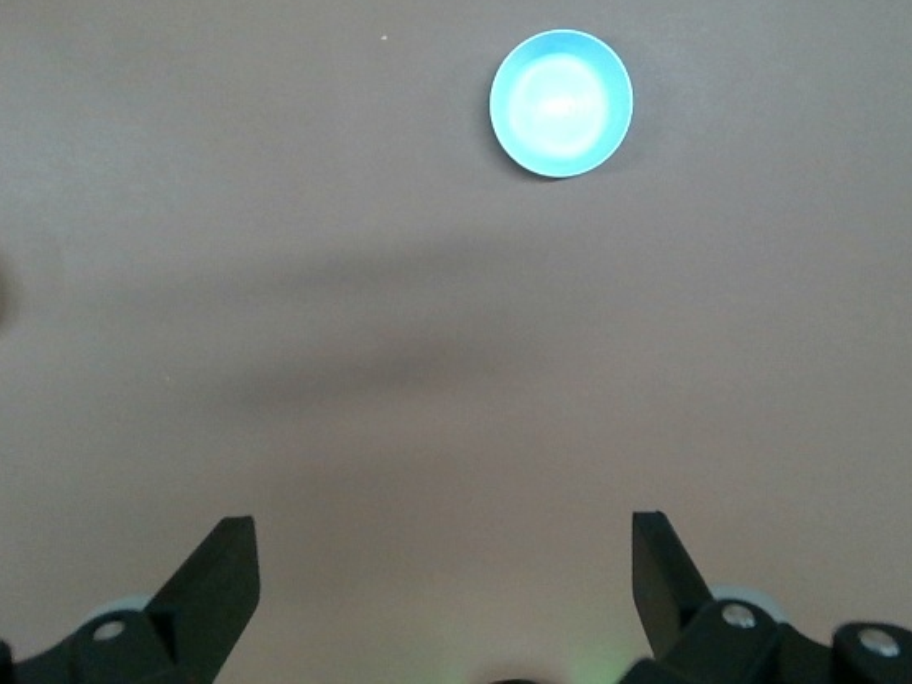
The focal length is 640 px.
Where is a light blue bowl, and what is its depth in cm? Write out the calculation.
Location: (561, 91)
Opposite edges: (561, 30), (561, 176)
Size in the image = 176 - 30 = 146 px
Actual size ≈ 12.3 cm
Distance from the camera = focal length * actual size / size in the image = 640 * 12.3 / 146 = 53.9 cm
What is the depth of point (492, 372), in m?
0.625
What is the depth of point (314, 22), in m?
0.563
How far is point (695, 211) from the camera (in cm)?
58.5
